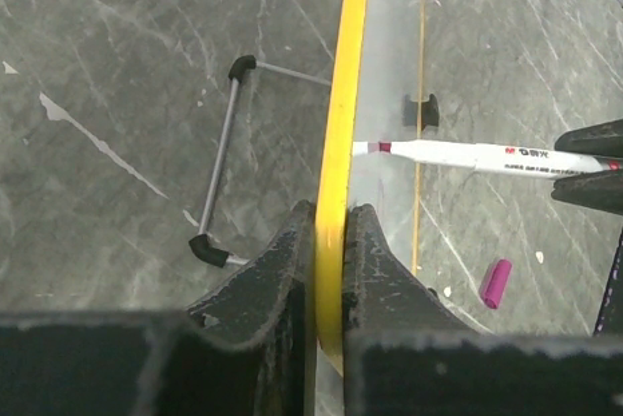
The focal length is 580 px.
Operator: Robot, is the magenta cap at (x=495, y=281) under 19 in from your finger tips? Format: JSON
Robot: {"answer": true}
